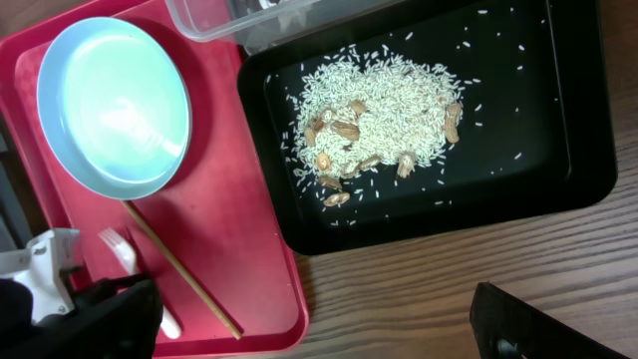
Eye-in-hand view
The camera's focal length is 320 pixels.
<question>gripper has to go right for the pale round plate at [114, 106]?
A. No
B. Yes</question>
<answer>A.</answer>
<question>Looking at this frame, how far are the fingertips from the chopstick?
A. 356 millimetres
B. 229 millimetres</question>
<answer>A.</answer>
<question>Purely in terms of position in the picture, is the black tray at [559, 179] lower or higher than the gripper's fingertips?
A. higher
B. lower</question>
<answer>A.</answer>
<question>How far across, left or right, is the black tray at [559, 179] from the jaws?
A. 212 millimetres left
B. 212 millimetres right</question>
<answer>B.</answer>
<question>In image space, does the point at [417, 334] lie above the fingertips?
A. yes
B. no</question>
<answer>B.</answer>
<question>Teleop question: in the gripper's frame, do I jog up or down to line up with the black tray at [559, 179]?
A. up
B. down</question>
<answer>B.</answer>
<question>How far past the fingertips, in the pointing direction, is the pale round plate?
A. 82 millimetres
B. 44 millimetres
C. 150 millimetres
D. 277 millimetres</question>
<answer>D.</answer>
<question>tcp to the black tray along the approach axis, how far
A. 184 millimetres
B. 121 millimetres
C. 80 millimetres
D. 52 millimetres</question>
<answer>A.</answer>
